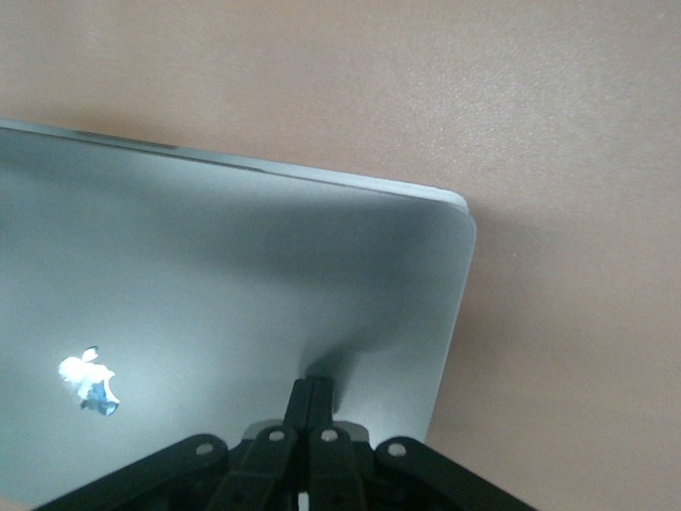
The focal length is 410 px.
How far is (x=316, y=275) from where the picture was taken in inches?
6.70

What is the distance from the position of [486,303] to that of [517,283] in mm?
15

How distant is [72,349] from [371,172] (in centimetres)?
16.6

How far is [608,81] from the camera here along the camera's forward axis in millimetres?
148

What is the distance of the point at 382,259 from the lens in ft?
0.53

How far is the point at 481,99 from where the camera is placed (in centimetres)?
15.7

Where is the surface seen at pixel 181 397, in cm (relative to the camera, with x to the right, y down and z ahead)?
(-7.6, 6.6, 19.3)

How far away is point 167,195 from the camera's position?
6.95 inches

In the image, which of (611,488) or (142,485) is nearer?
(142,485)

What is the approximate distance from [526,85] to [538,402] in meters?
0.13

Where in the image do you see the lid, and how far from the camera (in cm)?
[213,277], 18.0 cm

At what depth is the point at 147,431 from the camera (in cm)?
19.9

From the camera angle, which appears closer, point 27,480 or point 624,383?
point 624,383

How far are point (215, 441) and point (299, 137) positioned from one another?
0.12 metres

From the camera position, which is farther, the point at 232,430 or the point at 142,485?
the point at 232,430

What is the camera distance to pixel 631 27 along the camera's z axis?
144 millimetres

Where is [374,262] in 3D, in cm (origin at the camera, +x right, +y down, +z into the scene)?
(1.2, 0.2, 16.4)

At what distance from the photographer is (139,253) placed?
183 millimetres
